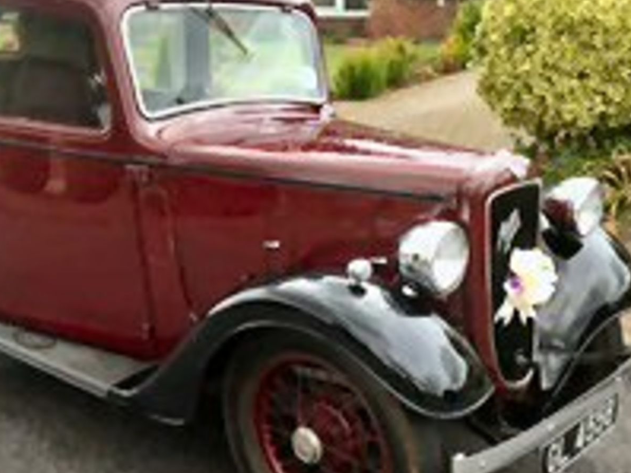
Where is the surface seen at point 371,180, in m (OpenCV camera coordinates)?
(0.17, -0.18, 3.10)

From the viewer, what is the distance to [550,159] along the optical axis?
6.66 meters

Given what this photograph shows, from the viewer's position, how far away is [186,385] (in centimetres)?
321

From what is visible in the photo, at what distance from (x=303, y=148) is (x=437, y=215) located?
1.94 ft

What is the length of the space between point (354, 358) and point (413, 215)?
52 centimetres

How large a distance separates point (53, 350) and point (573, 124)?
3811 mm

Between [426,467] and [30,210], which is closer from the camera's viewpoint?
[426,467]

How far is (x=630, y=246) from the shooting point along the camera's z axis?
5.91 m

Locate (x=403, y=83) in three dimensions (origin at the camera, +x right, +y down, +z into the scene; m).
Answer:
(1.05, -1.83, 11.73)

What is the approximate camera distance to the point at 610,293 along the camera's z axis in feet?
11.7

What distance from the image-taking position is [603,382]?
10.6ft

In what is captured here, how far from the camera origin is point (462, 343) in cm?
289

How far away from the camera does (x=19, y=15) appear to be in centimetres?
380

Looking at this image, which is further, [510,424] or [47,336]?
[47,336]

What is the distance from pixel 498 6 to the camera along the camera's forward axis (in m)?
6.51

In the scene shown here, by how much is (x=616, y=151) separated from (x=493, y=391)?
3.76m

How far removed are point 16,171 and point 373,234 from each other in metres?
1.59

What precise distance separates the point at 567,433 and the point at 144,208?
64.8 inches

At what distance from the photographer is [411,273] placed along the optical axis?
289 centimetres

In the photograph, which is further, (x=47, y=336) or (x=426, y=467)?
(x=47, y=336)

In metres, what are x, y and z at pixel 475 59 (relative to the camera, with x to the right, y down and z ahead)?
(1.09, -1.21, 6.79)
